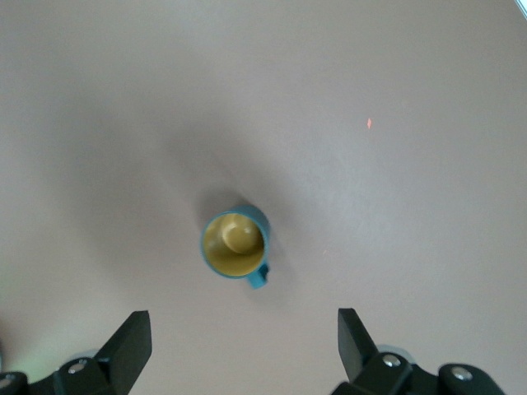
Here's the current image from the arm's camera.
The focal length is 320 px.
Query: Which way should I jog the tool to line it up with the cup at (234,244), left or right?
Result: Left
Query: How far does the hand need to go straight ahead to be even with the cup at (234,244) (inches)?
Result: Roughly 12.0 inches
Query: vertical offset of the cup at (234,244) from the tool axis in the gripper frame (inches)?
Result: 1.7 inches down
